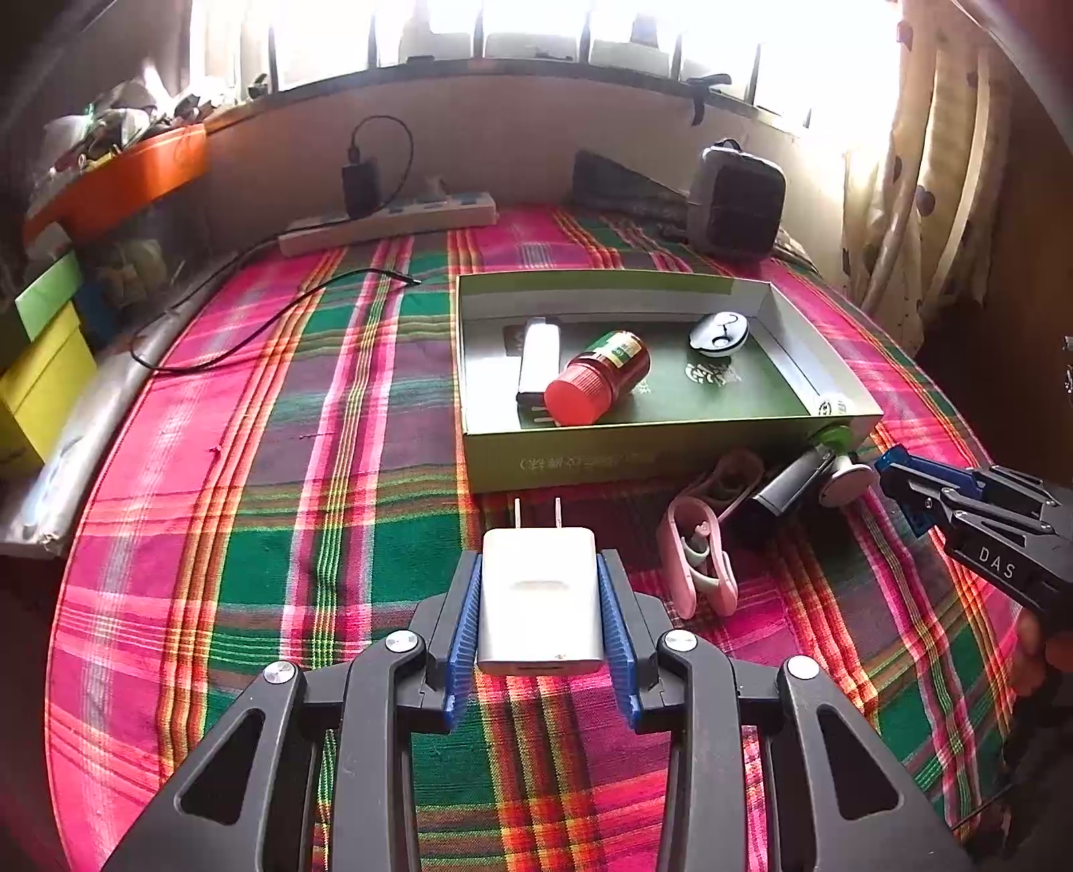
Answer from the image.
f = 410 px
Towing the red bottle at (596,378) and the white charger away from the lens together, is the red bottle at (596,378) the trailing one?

no

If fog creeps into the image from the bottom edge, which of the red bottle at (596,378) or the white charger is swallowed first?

the white charger

